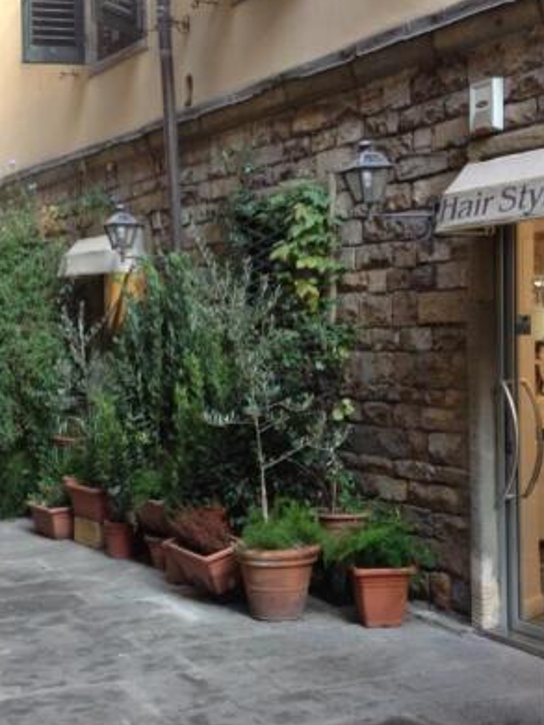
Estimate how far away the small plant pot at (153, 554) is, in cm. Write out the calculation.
Opposite edges: (156, 536), (156, 569)
Real size ≈ 22.1 cm
Apparent size = 569 - 536 = 33 px
Focal length ≈ 1170 px
Distance = focal length × real size / apparent size = 1170 × 22.1 / 33 = 783.5 cm
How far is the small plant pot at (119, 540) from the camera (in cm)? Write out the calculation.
Opposite edges: (119, 521), (119, 559)
Real size ≈ 26.3 cm
Apparent size = 559 - 521 = 38 px
Distance = focal length × real size / apparent size = 1170 × 26.3 / 38 = 809.8 cm
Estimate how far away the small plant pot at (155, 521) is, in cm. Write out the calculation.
Opposite edges: (152, 499), (153, 536)
Real size ≈ 24.1 cm
Apparent size = √((153 - 152)² + (536 - 499)²) = 37 px
Distance = focal length × real size / apparent size = 1170 × 24.1 / 37 = 762.1 cm
